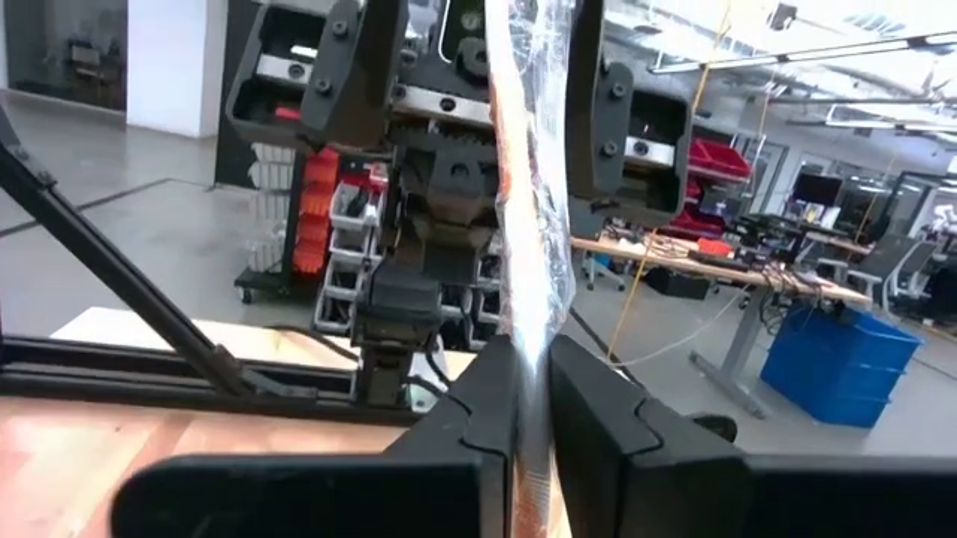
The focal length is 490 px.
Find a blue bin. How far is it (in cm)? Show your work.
Location: (839, 357)
Opposite edges: (809, 413), (862, 313)
Apparent size = √((862 − 809)² + (413 − 313)²) = 113 px
Actual size ≈ 64.0 cm
Distance = focal length × actual size / apparent size = 490 × 64.0 / 113 = 277.5 cm
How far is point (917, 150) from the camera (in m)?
4.861
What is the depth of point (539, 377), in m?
0.093
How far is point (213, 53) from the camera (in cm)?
447.0
